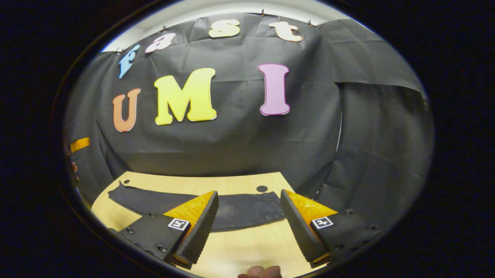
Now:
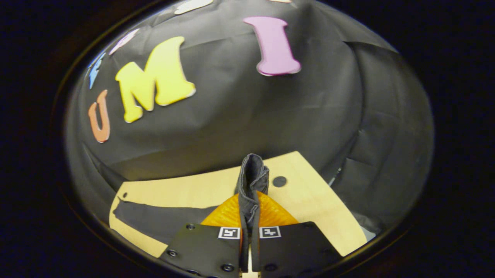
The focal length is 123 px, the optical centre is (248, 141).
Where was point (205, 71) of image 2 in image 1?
[226, 105]
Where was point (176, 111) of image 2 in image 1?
[200, 127]
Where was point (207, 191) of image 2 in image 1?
[206, 189]
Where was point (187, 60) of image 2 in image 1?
[215, 92]
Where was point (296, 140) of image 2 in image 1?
[279, 164]
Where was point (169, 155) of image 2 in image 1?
[183, 157]
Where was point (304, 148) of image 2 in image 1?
[285, 171]
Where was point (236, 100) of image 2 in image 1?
[241, 128]
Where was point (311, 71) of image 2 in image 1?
[299, 112]
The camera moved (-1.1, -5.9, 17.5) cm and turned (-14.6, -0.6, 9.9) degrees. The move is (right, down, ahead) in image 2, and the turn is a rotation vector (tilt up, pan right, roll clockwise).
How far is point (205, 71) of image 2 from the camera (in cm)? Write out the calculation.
In image 1: (226, 105)
Lens distortion: too large to triangulate
Estimated depth ≈ 28.5 cm
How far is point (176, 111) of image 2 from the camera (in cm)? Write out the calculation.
In image 1: (200, 127)
Lens distortion: too large to triangulate
Estimated depth ≈ 32.3 cm
